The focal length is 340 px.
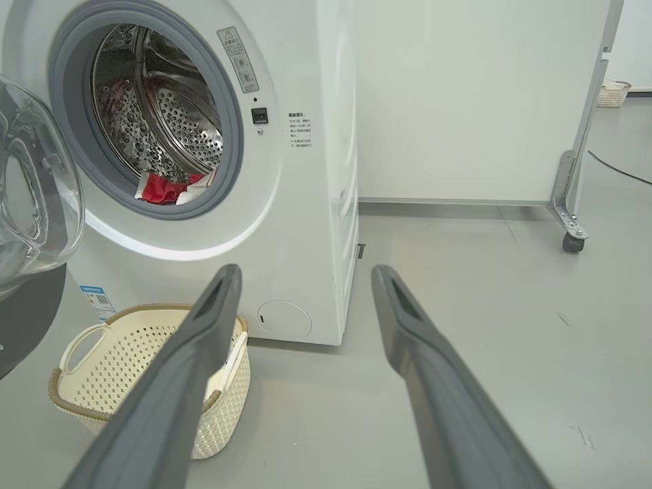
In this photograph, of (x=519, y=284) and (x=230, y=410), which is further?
(x=519, y=284)

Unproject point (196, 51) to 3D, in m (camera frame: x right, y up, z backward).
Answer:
(-0.165, 0.246, -0.435)

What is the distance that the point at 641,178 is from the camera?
4.460 feet

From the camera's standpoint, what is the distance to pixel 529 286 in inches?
33.52

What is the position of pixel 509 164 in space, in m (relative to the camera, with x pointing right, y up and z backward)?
(0.511, 0.225, -1.020)

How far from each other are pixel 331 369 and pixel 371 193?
638 millimetres

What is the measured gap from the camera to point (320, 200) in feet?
1.651

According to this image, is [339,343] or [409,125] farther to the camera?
[409,125]

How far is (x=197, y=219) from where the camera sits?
570mm

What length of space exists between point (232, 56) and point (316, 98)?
0.121 metres

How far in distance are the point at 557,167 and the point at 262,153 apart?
89.6 cm

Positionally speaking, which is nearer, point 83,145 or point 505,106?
point 83,145

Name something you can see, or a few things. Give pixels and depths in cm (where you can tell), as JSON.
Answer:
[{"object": "perforated steel drum", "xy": [178, 128]}, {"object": "blue label sticker", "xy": [96, 299], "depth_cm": 70.2}]

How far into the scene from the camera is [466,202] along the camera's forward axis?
3.642 feet

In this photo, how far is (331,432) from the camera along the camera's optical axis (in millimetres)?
539

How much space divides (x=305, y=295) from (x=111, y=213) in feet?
1.269

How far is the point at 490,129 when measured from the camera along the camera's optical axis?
0.975 meters

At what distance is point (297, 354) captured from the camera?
685 millimetres
